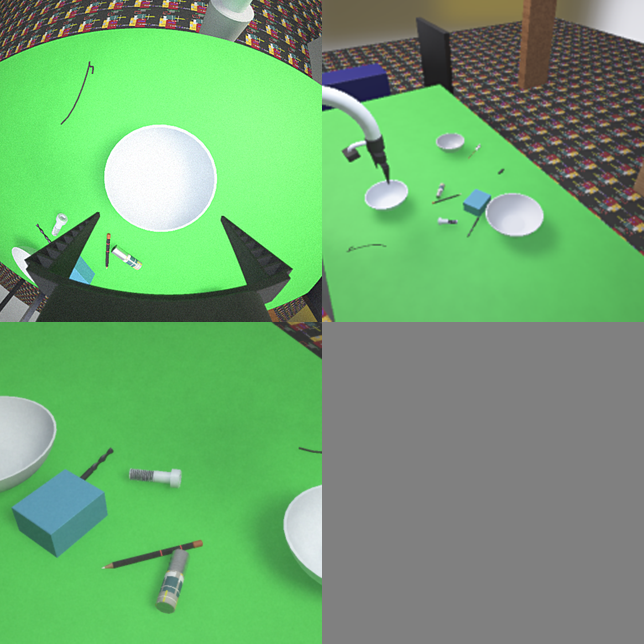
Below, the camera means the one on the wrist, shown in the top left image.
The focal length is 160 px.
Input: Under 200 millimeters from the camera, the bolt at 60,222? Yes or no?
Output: No.
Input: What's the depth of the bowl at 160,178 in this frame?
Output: 250 millimeters.
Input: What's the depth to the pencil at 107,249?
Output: 281 millimeters.
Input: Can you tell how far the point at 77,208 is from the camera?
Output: 273 millimeters.
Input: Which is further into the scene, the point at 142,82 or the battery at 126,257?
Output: The battery at 126,257.
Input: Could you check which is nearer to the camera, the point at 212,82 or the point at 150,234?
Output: The point at 212,82.
